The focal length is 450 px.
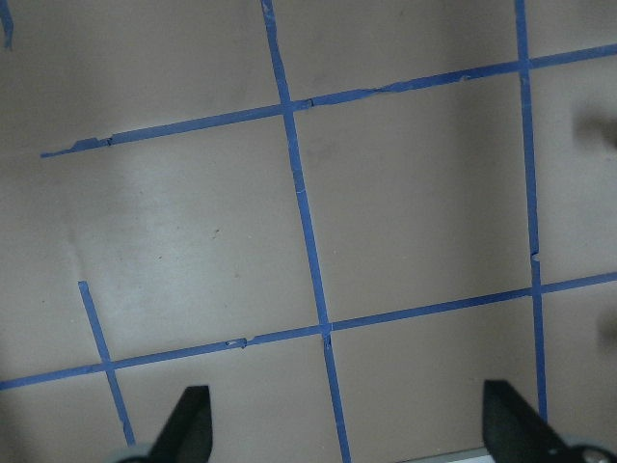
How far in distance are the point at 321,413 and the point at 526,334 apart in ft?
0.827

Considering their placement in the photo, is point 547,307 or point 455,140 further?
point 547,307

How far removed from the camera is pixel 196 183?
1.503 ft

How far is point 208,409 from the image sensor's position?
14.4 centimetres

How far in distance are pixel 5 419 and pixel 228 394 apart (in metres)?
0.260

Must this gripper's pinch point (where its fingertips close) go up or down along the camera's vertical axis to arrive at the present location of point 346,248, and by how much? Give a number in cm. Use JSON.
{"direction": "up", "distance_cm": 4.0}

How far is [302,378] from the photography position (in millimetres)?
513

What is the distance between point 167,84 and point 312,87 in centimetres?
14.1

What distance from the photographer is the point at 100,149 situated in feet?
1.468

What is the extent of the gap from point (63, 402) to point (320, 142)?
414 mm

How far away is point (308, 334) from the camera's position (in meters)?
0.500

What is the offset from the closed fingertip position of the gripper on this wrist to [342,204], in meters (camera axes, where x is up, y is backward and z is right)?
(0.086, -0.307, 0.022)

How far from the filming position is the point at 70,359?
49.9 centimetres

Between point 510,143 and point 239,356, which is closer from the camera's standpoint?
point 510,143

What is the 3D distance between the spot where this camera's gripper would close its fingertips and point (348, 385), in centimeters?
37.7

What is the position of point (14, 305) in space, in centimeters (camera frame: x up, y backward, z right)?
(-8.0, -48.3, -32.0)

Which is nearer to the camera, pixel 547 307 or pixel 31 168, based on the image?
pixel 31 168

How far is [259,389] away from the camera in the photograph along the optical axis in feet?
1.687

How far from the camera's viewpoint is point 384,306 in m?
0.495

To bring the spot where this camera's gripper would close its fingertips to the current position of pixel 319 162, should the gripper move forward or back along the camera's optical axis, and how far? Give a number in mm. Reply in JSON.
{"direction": "forward", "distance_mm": 296}

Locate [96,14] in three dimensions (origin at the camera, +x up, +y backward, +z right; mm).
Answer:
(203, -419, -201)

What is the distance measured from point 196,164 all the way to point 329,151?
0.443ft

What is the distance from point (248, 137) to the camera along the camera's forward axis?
449 millimetres

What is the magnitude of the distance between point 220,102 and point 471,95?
24.9cm

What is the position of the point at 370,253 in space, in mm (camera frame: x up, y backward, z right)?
(-23, -480, 64)
